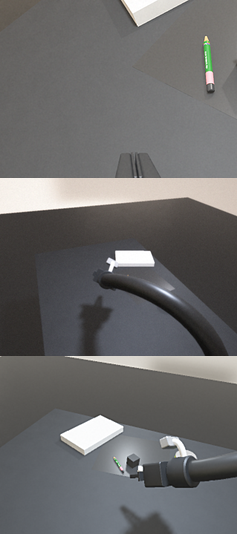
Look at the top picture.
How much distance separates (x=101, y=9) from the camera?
494mm

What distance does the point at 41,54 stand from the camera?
48.0 centimetres

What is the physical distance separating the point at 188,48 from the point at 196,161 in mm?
162

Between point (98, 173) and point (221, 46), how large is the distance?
0.740ft

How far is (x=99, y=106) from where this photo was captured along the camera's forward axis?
343 millimetres

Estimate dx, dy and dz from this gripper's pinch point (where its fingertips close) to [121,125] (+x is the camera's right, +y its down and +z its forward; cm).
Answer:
(-0.5, 0.3, 16.1)

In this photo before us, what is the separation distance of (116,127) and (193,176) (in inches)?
4.31

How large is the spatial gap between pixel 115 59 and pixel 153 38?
68 mm

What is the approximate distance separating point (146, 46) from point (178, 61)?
64 mm

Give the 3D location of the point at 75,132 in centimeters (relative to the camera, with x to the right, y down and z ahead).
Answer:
(-5.9, 5.9, 33.2)

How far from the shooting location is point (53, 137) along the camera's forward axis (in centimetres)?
34.1

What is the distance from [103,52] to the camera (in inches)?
16.13

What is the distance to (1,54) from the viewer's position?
0.543 meters

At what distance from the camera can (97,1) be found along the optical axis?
520 mm

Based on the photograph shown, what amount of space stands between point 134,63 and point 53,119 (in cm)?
14.6

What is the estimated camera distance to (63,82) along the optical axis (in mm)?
404

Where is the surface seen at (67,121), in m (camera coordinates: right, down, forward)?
(-0.073, 0.047, 0.348)

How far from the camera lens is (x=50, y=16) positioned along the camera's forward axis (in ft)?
1.847

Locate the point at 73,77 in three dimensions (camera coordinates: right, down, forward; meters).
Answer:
(-0.075, -0.019, 0.402)
